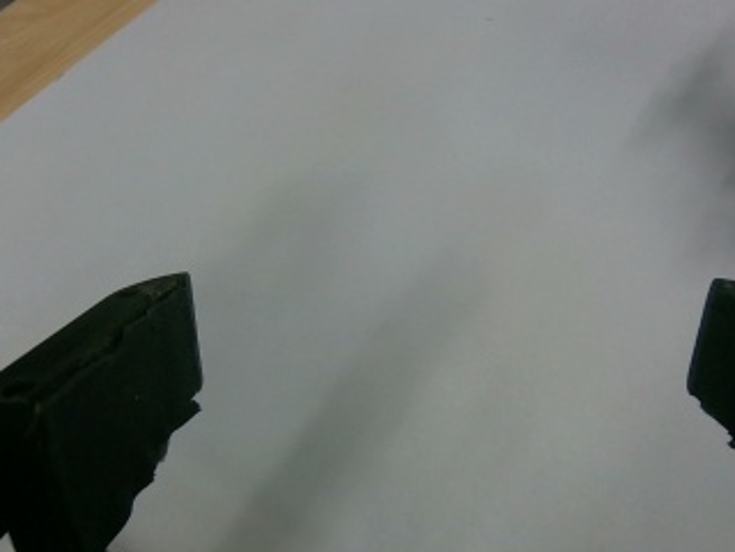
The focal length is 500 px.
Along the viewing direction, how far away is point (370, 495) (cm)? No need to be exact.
About 23 centimeters.
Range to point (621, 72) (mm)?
About 335 millimeters.
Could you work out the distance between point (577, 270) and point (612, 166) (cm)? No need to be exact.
About 8 centimeters.
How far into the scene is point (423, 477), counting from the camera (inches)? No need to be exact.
About 9 inches.
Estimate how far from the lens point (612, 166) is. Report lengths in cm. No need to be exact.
About 31 centimeters.
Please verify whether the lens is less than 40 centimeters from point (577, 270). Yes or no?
Yes.
